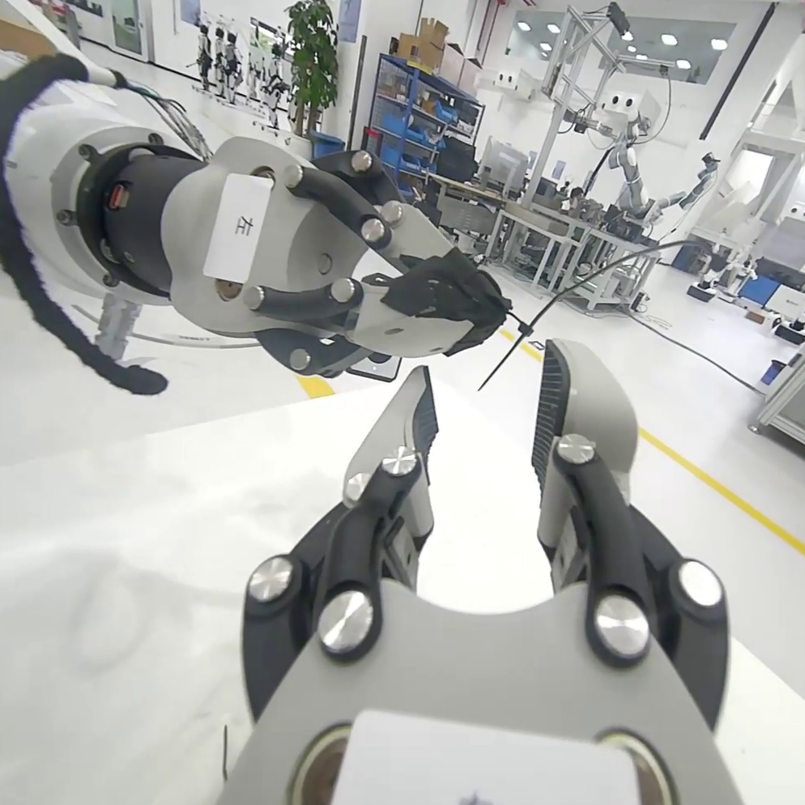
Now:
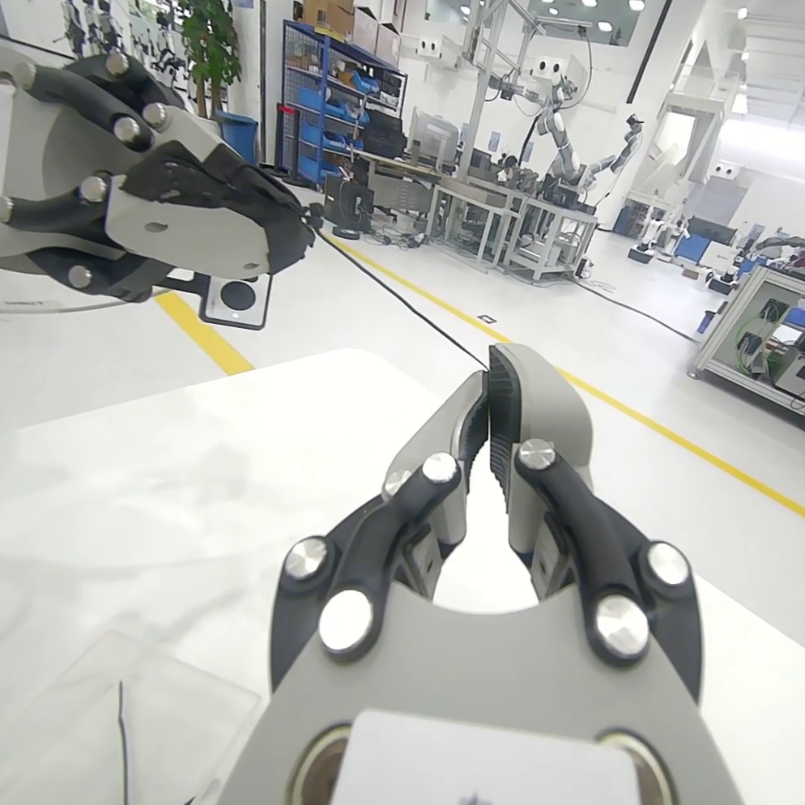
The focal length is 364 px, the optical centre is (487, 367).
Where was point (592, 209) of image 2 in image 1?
[655, 243]
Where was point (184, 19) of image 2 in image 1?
[295, 51]
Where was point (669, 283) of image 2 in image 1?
[730, 325]
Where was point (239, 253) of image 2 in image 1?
[433, 346]
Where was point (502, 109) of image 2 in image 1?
[573, 141]
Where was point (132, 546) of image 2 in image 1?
[237, 569]
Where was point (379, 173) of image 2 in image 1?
[448, 195]
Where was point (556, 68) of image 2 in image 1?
[629, 103]
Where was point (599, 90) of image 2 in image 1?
[673, 126]
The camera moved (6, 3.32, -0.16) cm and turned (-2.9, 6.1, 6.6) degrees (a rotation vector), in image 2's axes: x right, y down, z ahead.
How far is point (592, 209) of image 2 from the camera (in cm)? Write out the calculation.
Match in image 1: (655, 243)
Lens distortion: small
Corrected for the turn = (655, 243) rotated by (2.9, -6.1, -6.6) degrees = (597, 211)
Disparity in x = 597 - 592 = 5 px, too small to triangulate
Estimated depth ≈ 409.6 cm
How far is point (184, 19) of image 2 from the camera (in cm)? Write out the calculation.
Match in image 1: (295, 51)
Lens distortion: small
Corrected for the turn = (295, 51) rotated by (2.9, -6.1, -6.6) degrees = (190, 22)
Disparity in x = 190 - 184 = 6 px, too small to triangulate
Estimated depth ≈ 375.8 cm
